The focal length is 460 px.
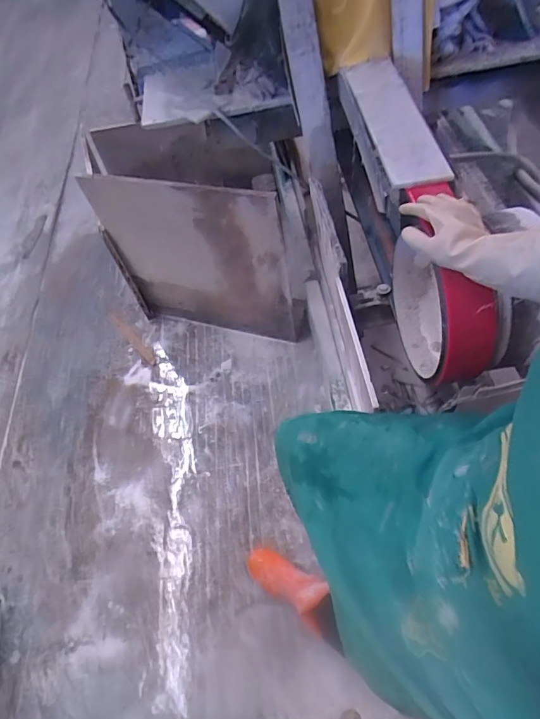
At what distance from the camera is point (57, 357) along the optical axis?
157.1 cm

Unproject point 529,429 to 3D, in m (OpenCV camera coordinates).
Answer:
(0.165, 0.044, 0.291)

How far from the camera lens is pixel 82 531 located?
4.074 feet

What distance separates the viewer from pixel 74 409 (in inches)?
56.82

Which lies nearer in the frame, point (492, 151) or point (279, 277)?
point (279, 277)

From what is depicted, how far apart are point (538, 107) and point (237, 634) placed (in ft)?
5.15

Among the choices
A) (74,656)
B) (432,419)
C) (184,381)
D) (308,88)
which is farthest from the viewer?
(184,381)

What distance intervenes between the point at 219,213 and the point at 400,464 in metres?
0.75

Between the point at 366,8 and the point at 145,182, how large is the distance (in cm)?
58.7

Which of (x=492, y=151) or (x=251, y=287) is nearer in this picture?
(x=251, y=287)

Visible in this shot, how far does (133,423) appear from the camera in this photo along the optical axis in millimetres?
1395

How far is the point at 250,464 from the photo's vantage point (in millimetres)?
1306

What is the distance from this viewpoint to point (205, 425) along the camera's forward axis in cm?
138.0

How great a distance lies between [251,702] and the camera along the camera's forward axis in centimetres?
102.2

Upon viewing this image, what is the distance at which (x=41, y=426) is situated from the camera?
1.42m

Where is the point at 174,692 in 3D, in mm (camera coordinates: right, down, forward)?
(-215, 750, 1027)

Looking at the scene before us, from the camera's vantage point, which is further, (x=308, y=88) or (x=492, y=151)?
(x=492, y=151)

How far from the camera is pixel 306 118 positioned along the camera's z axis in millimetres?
990

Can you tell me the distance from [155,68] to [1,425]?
1123 millimetres

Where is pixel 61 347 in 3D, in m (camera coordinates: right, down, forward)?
(-0.728, -0.041, 1.596)

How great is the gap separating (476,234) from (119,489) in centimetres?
112.8

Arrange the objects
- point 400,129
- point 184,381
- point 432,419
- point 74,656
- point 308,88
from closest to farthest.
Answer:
point 432,419 < point 400,129 < point 308,88 < point 74,656 < point 184,381

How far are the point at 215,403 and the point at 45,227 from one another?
45.95 inches
